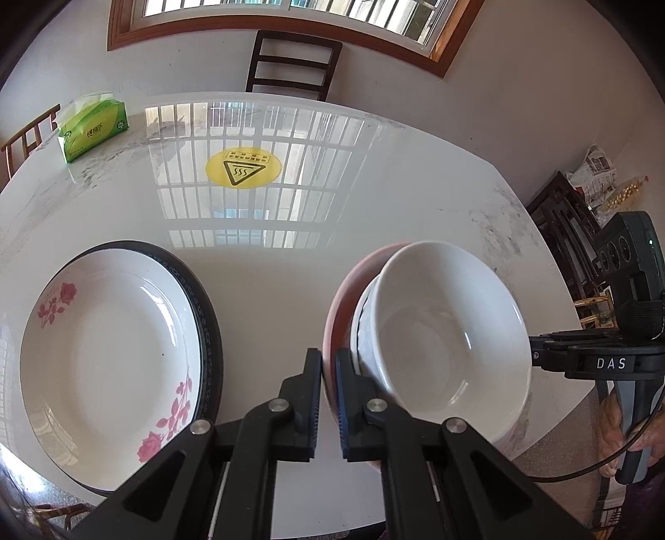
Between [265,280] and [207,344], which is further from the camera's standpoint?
[265,280]

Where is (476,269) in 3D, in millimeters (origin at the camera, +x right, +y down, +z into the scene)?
(96, -12, 146)

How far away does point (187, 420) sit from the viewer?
0.113 m

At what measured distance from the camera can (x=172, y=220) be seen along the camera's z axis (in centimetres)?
22.0

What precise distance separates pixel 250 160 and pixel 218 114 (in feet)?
0.590

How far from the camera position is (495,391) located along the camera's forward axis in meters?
0.128

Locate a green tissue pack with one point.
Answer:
(94, 131)

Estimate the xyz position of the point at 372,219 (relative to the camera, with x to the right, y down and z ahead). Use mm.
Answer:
(53, -82, 295)

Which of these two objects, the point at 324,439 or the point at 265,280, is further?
the point at 265,280

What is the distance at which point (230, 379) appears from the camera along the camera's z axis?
0.167 metres

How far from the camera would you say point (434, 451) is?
0.062 meters

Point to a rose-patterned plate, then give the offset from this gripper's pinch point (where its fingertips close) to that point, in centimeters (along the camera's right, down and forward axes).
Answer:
(112, 353), offset (-15.7, 1.4, 0.2)

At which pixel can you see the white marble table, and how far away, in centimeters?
(270, 291), 21.2 centimeters

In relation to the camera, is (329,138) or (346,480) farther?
(329,138)

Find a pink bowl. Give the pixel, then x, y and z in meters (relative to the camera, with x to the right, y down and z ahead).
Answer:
[337, 316], at (0.005, 0.014, 0.125)

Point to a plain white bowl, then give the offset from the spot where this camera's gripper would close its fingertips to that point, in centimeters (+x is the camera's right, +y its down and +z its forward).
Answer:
(449,332), offset (8.3, -0.4, 2.8)

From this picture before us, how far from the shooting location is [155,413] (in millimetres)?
126

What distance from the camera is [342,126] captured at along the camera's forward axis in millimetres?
422

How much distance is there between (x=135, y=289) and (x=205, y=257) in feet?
0.239

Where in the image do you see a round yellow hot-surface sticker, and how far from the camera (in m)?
(243, 166), 0.286 m

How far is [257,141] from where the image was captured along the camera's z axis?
0.325 m

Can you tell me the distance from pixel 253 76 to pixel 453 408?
116.8cm

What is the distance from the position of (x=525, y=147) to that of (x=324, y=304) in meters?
1.888
